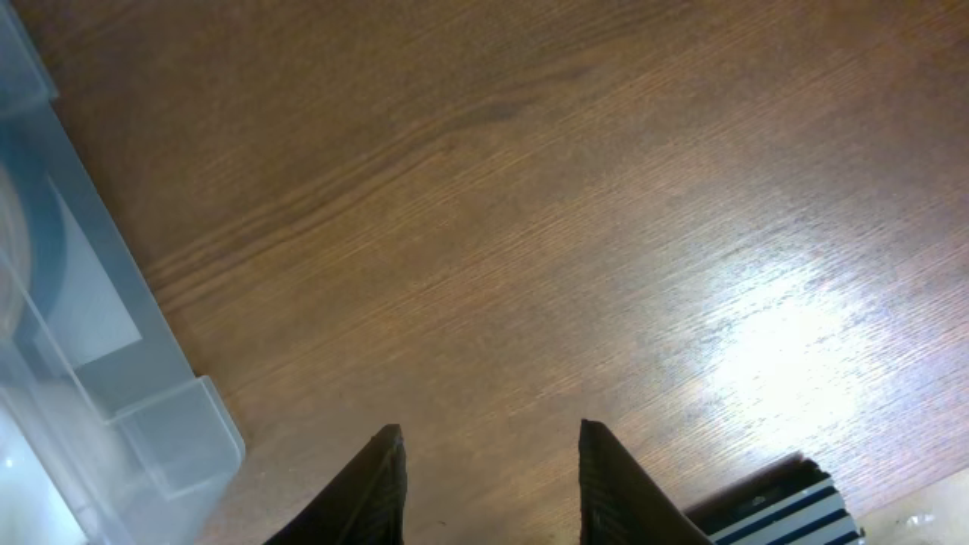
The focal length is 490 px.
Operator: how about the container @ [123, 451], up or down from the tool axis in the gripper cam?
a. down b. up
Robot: a.
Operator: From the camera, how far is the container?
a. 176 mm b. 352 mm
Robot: b.
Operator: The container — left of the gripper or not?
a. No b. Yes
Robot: b.
